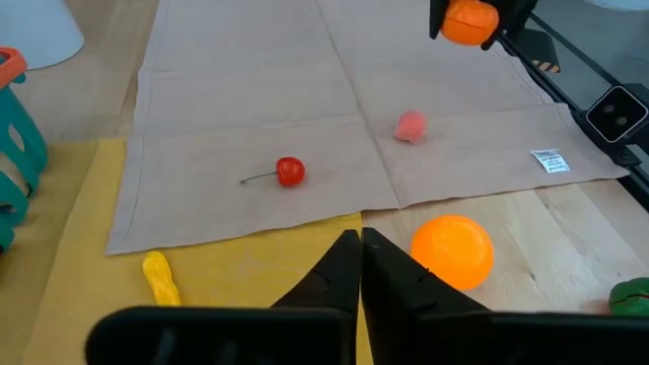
With respect to the fingers, the orange ball seen at <451, 248> is located on the right.
Measured sideways from the fingers, the position of the teal basket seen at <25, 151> is 24.0 centimetres to the left.
Moving straight along its axis, the tool tip reaches the level of the teal basket after 14.3 centimetres.
